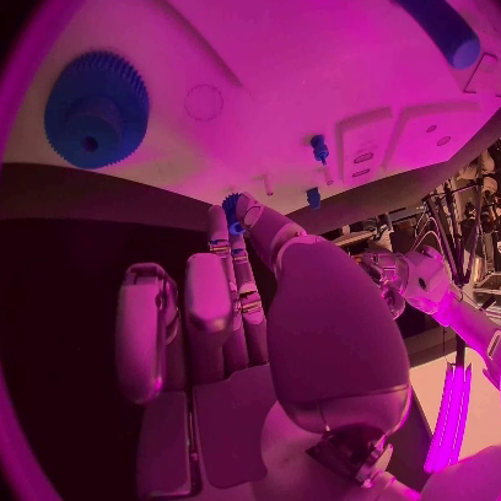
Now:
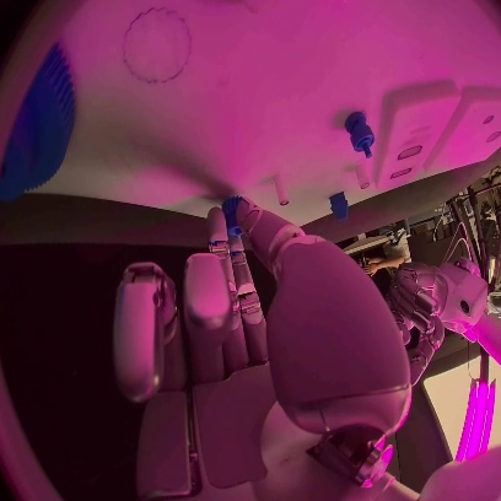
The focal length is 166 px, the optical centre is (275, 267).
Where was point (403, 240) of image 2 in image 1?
[385, 235]
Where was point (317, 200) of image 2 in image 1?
[296, 194]
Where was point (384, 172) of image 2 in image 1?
[346, 172]
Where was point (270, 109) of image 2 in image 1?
[262, 136]
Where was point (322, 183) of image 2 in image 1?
[298, 180]
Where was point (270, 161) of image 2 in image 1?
[261, 165]
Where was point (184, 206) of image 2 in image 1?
[198, 194]
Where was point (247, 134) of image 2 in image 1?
[247, 149]
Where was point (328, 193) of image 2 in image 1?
[304, 188]
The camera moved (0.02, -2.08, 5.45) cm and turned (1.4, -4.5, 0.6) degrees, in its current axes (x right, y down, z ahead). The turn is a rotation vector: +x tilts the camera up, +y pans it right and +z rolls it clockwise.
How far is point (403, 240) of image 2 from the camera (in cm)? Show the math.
Match in image 1: (385, 235)
Lens distortion: too large to triangulate
Estimated depth: about 123.5 cm
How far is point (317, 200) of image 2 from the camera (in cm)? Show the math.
Match in image 1: (296, 194)
Lens distortion: too large to triangulate
Estimated depth: about 18.5 cm
